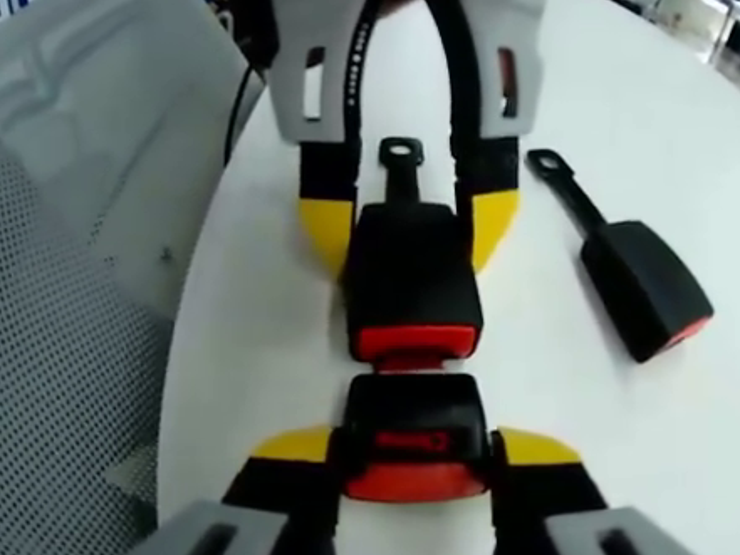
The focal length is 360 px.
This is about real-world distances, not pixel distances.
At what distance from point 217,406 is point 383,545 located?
0.289ft

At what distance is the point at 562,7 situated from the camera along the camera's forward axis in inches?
22.92

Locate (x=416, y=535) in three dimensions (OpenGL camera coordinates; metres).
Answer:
(0.015, -0.096, -0.106)

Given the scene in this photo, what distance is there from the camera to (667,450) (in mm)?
108

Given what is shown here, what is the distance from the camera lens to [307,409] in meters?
0.135

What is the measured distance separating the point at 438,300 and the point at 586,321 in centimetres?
8.5

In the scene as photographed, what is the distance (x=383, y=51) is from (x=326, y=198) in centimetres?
29.3

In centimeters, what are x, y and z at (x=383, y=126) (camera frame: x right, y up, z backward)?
(0.8, 10.8, -23.9)

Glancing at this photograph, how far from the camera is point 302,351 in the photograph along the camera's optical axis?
150 mm

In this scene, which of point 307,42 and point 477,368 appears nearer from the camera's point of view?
point 307,42

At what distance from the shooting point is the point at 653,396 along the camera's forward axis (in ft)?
0.407

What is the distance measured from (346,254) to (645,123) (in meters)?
0.352

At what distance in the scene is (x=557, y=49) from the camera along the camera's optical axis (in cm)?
36.4

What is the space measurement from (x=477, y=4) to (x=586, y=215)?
0.139 metres

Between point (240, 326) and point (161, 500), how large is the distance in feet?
0.301

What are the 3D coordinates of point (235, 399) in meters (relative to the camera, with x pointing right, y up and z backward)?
(-0.058, -0.052, -0.138)

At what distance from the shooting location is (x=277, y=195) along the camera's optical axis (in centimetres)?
20.3

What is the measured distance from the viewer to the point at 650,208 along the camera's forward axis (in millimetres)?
192

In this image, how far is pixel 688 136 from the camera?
0.260 meters

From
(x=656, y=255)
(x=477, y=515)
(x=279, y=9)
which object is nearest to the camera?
(x=279, y=9)

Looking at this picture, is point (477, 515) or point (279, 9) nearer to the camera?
point (279, 9)

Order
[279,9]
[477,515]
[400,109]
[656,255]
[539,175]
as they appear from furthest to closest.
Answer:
[400,109] > [539,175] > [656,255] > [477,515] > [279,9]

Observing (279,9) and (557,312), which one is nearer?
(279,9)
